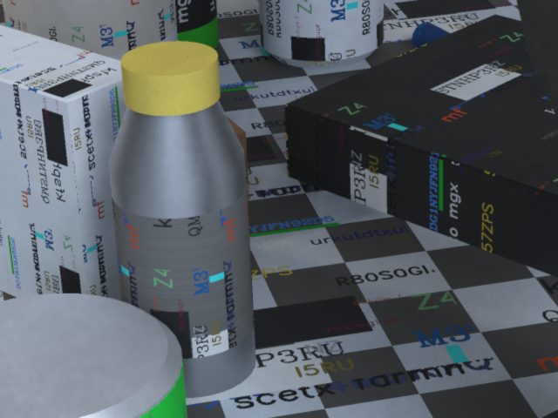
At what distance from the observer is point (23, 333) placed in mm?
512

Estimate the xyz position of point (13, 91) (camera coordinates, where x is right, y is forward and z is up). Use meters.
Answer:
(-0.090, 0.560, 0.040)

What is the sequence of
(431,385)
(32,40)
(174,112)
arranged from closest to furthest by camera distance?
(174,112) < (431,385) < (32,40)

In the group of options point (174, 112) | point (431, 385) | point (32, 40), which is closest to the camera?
point (174, 112)

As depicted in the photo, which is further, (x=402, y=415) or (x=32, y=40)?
(x=32, y=40)

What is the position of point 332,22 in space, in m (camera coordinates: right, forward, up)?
(0.025, 0.783, 0.088)

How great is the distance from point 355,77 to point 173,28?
0.301 ft

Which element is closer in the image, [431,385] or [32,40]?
[431,385]

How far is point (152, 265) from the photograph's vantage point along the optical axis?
52.0 cm

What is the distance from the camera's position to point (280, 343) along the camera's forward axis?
1.864ft

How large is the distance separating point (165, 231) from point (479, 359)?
0.388 ft

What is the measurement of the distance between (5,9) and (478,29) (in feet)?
0.690

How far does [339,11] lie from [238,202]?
10.99 inches

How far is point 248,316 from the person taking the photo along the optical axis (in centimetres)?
54.2

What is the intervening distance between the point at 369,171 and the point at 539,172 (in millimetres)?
76

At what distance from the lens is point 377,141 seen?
645 mm

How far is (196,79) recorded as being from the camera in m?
0.501

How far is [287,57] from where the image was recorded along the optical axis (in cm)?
79.6

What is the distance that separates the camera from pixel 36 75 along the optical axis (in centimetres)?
56.3

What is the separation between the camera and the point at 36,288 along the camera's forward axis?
59.3 cm

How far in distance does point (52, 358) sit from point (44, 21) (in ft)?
0.809

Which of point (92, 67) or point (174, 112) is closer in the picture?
point (174, 112)

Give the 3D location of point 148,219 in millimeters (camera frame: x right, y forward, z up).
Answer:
(-40, 513, -3)
